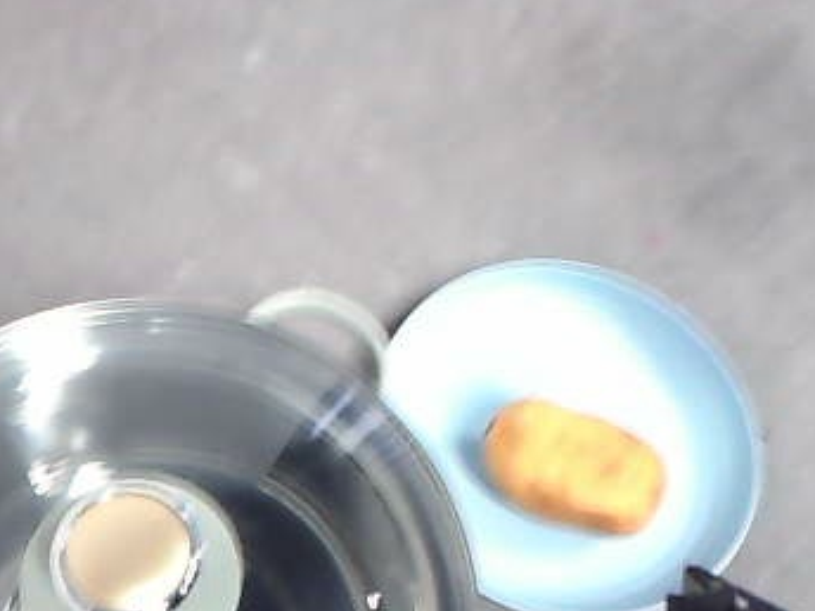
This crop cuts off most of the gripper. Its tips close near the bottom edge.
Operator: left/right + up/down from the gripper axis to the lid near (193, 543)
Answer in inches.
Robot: Left 1.5 in, down 3.7 in.
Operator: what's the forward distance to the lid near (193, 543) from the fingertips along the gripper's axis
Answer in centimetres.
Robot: Roughly 18.9 cm.
